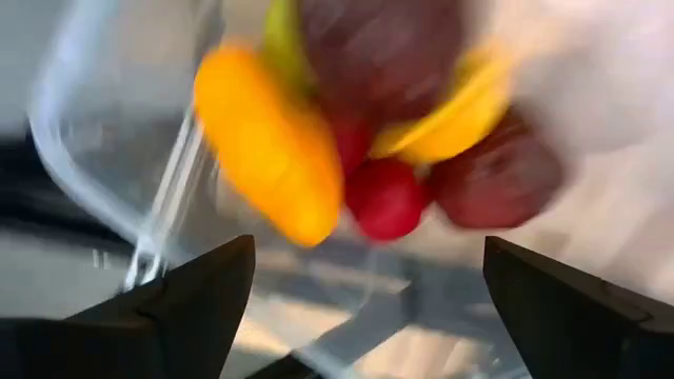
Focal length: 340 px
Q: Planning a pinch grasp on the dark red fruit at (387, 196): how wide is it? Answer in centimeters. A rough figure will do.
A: about 5 centimeters
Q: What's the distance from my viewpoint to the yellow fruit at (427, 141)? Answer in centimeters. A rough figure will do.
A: about 20 centimeters
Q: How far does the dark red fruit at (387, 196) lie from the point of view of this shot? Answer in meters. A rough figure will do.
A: about 0.22 meters
